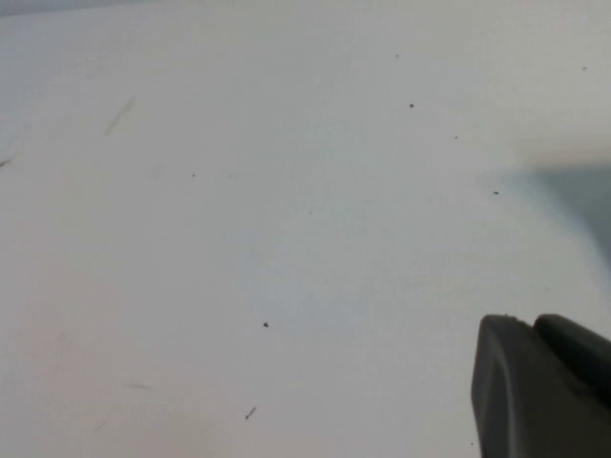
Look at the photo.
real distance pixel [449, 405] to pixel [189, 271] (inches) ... 6
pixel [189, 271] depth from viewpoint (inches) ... 13
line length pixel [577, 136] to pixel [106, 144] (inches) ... 13
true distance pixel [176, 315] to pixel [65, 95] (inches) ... 11
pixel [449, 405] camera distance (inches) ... 10
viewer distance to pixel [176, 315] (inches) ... 12
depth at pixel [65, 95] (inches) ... 20
